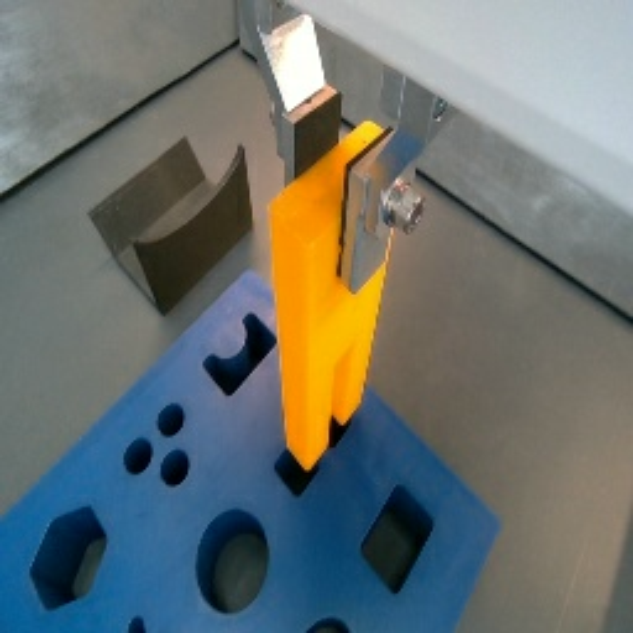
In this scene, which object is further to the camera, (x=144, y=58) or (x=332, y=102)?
(x=144, y=58)

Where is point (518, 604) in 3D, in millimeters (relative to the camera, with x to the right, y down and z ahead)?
(142, 146, 261)

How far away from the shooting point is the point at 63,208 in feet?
1.399

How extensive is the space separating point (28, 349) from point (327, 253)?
0.343m

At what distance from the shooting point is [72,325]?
36.0 centimetres

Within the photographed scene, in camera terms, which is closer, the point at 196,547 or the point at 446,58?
the point at 446,58

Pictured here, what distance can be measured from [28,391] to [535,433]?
427mm

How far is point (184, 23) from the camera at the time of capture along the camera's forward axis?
1.671ft

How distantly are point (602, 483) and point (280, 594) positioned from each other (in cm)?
25.5

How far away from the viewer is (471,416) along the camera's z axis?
320 mm

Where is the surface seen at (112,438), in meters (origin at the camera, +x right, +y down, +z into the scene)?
(-0.133, 0.061, 0.260)

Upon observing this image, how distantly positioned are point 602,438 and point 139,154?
0.519m

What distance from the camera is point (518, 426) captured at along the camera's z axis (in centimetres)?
31.6

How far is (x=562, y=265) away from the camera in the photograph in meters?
0.382

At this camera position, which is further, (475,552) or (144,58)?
(144,58)

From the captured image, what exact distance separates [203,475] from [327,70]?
1.303ft

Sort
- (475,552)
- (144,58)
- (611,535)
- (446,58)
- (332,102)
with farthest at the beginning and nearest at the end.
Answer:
(144,58) → (611,535) → (475,552) → (332,102) → (446,58)

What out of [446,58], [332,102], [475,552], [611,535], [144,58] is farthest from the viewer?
[144,58]

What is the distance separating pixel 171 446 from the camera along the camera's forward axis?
25.7 centimetres

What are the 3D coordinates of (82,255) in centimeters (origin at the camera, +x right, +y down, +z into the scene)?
(-23.4, -4.9, 39.7)

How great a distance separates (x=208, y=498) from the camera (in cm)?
24.3

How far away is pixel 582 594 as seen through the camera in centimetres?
26.3

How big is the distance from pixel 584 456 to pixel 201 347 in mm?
308
